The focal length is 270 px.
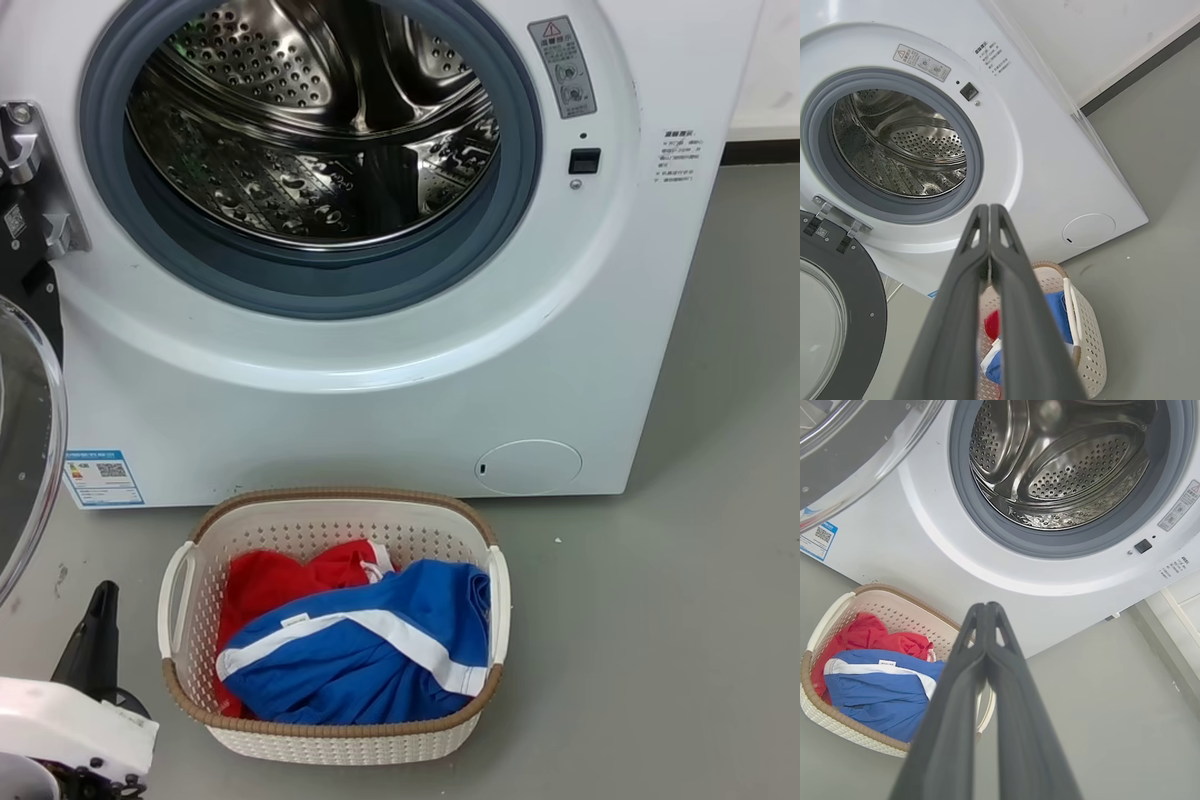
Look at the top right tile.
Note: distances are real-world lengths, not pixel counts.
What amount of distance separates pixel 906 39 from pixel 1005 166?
10.22 inches

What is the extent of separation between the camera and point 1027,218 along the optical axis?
23.11 inches

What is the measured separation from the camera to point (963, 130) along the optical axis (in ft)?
1.553

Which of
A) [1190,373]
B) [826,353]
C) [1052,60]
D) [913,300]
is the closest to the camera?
[1190,373]

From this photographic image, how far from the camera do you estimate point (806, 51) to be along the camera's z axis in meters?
0.387

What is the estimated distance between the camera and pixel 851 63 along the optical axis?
40.0 cm

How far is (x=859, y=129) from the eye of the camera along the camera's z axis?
81.2 cm

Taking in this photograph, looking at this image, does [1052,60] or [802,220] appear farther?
[1052,60]

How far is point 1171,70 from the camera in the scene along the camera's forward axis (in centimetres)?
88.4

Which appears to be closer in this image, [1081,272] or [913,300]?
[1081,272]

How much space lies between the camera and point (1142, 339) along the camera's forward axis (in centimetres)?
50.8

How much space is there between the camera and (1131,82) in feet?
3.183

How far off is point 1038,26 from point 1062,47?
0.332ft

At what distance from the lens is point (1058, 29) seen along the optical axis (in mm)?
863

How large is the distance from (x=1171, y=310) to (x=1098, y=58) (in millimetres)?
790

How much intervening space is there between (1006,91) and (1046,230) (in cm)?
32.0

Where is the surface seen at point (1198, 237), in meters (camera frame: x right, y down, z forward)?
(0.385, 0.074, 0.547)

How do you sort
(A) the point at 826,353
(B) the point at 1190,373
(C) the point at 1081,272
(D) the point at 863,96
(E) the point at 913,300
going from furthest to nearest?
(E) the point at 913,300 → (D) the point at 863,96 → (C) the point at 1081,272 → (A) the point at 826,353 → (B) the point at 1190,373

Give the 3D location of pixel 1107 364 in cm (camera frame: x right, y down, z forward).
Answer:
(20.1, 30.9, 52.1)

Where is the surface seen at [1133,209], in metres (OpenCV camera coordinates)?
(0.274, 0.020, 0.579)

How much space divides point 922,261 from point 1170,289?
54.1cm

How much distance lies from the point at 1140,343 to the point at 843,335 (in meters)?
0.574

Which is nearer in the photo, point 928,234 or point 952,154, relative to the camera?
point 928,234
